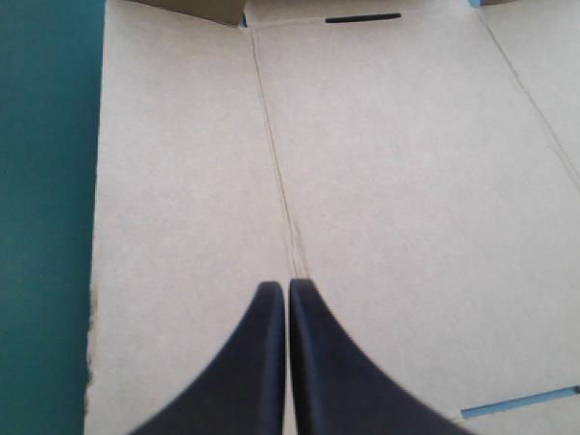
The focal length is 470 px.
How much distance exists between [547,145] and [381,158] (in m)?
0.110

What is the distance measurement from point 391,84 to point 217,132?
129mm

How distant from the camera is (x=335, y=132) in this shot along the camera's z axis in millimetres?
311

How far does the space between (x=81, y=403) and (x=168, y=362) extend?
0.041 meters

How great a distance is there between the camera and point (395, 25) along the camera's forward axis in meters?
0.372

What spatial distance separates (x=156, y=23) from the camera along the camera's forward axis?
1.180 feet

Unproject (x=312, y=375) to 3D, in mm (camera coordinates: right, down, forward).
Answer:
(4, 25, 77)

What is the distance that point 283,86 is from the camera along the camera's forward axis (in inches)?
13.01

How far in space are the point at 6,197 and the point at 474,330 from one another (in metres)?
0.267

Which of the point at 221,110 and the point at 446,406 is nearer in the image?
the point at 446,406

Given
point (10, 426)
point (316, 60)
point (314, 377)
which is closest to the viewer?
point (314, 377)

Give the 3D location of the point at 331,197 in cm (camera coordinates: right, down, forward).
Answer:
(2.5, -1.2, 28.4)

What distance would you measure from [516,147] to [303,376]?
0.926 feet

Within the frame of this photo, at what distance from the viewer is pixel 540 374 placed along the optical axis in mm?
237

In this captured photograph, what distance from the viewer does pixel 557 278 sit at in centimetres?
26.3

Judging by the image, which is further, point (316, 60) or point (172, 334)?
point (316, 60)

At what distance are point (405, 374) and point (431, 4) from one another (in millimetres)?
301

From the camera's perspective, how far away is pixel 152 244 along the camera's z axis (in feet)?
0.859

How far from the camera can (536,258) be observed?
0.884 feet

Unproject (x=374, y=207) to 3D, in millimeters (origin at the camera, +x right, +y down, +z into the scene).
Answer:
(50, -6, 281)

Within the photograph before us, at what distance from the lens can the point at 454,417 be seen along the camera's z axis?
22.5 centimetres

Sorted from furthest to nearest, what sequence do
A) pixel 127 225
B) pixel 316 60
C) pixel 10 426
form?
pixel 316 60
pixel 127 225
pixel 10 426

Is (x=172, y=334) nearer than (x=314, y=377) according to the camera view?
No
